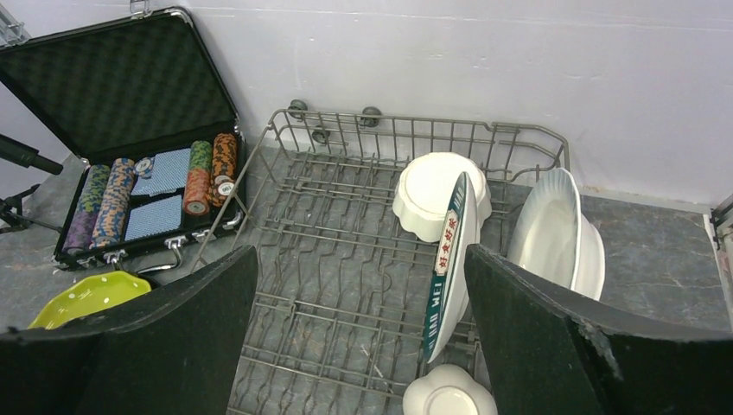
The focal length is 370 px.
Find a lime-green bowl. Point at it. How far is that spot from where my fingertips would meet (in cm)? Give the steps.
Where the fingertips would meet: at (360, 250), depth ≈ 15.0 cm
Lime-green bowl: at (111, 289), depth ≈ 52.3 cm
Forward = object depth - fingertip depth = 52.3 - 15.0 = 37.3 cm
Right of the fingertips ≈ -35.7 cm
Down from the fingertips ≈ 9.7 cm
Distance = √(forward² + right² + down²) = √(37.3² + (-35.7)² + 9.7²) = 52.5 cm
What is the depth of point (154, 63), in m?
0.570
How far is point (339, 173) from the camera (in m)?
0.625
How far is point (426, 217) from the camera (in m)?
0.492
